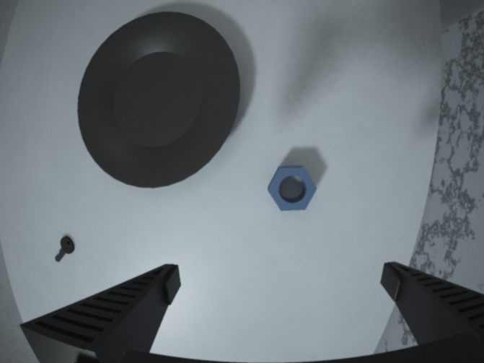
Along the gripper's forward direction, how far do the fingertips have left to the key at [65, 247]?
9.4 cm.

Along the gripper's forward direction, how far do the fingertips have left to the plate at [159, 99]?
9.5 cm.

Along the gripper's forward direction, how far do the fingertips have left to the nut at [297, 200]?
8.1 cm.

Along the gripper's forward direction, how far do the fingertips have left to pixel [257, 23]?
9.9 cm.

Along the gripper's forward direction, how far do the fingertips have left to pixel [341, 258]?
9.3 cm.

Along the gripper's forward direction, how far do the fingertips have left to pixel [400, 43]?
9.6 cm.

